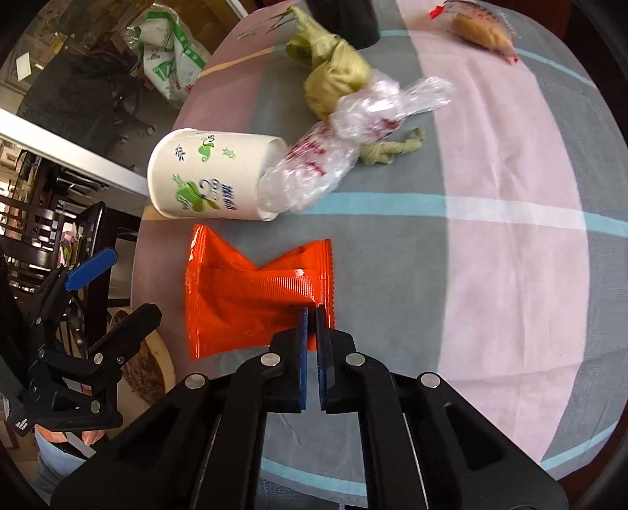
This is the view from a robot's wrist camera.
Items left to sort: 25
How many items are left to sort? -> 25 items
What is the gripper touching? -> Its jaw tips appear to be at the edge of the shiny orange-red packet.
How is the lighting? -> Bright enough to see the table clearly
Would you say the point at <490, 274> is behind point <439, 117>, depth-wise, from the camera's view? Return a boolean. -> false
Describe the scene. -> A table with a grey, pink and blue checked cloth holds a shiny orange-red packet, a white paper cup on its side, crumpled plastic and a few other items. Black gripper jaws reach in from the bottom of the view. Dark chairs and other clutter are visible in the background on the left.
